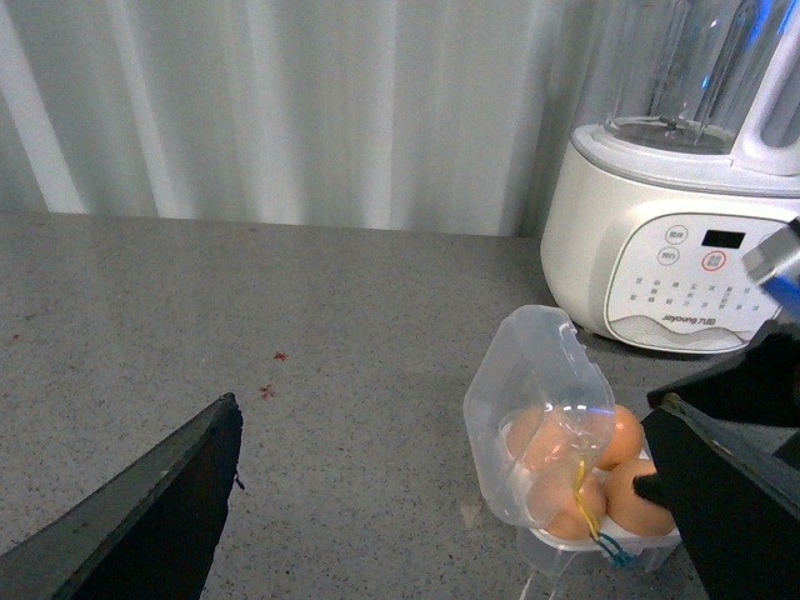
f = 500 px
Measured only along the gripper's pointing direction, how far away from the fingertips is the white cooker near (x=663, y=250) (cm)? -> 29.4 centimetres
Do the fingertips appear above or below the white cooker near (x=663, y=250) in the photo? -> below
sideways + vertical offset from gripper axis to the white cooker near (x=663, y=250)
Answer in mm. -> right 206 millimetres, down 92 millimetres
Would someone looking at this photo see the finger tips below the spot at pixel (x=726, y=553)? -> no
